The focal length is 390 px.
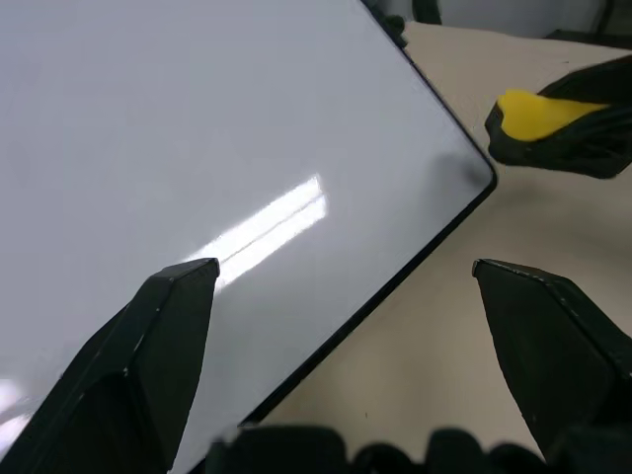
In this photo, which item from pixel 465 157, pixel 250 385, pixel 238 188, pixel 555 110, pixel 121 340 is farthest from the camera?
pixel 465 157

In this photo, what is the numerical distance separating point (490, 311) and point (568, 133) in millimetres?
125

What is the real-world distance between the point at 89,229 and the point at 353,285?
102 mm

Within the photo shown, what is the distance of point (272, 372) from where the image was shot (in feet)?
0.456

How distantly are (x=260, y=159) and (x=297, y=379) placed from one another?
9.2 cm

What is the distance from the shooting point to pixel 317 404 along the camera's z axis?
5.63 inches

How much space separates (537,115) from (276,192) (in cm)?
13.5

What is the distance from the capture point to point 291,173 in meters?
0.175

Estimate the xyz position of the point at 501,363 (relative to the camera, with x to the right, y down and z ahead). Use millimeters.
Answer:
(43, 29, 90)

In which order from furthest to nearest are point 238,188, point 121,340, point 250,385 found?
point 238,188 > point 250,385 > point 121,340

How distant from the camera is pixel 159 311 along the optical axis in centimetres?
6.7

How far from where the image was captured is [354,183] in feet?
0.618

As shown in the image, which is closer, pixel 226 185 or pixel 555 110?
pixel 226 185

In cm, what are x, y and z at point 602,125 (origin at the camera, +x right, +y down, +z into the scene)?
(12.4, -4.8, 16.7)

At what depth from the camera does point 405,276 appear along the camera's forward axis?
18.2 cm

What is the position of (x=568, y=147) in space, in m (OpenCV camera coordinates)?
(0.117, -0.042, 0.179)

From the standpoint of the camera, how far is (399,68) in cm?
23.7

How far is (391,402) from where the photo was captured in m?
0.149

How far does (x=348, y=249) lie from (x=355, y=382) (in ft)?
0.182

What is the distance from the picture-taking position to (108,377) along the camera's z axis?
5.8cm

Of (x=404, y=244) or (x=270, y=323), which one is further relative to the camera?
(x=404, y=244)

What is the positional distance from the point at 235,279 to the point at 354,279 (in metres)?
0.051

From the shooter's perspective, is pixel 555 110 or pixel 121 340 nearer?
pixel 121 340
